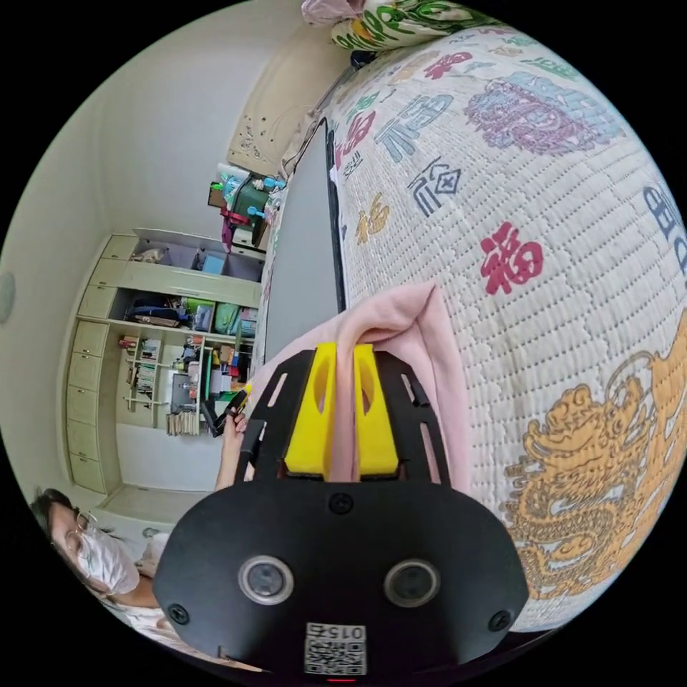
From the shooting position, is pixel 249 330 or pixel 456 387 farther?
pixel 249 330

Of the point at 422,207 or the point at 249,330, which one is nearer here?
the point at 422,207

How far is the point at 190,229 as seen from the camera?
7.525 feet

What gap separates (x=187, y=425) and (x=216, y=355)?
3.729ft

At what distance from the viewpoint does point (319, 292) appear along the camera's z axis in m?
0.358

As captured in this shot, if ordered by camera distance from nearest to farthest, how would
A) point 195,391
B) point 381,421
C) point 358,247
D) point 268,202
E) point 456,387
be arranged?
1. point 381,421
2. point 456,387
3. point 358,247
4. point 268,202
5. point 195,391

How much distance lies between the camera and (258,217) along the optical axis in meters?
1.940

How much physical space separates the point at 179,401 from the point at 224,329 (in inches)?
51.67

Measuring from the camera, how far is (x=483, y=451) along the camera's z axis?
12.3 cm

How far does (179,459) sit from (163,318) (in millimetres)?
2193

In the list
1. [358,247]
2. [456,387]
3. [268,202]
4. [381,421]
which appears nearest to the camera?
[381,421]

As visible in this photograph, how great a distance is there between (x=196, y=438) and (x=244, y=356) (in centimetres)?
158.4

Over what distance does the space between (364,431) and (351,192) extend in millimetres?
430

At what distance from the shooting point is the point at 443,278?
0.572 ft

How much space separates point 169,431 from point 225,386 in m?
1.086

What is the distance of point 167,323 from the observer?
2.285 meters

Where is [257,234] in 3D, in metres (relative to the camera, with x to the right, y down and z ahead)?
(-0.997, -1.344, 2.053)

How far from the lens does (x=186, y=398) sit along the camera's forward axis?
2.442 m

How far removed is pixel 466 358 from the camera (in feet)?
0.491

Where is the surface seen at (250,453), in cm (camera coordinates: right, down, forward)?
(-3.3, 3.8, 6.3)

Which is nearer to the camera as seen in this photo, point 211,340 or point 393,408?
point 393,408

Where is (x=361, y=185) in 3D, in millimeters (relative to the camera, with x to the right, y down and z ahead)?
(37, -302, 304)

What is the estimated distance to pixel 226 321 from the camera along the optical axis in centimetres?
279.1
